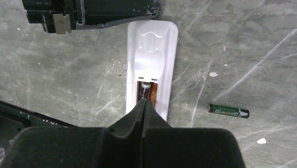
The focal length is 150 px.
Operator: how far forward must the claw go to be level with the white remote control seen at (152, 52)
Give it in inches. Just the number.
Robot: 1.7
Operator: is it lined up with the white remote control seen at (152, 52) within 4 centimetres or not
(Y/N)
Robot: Y
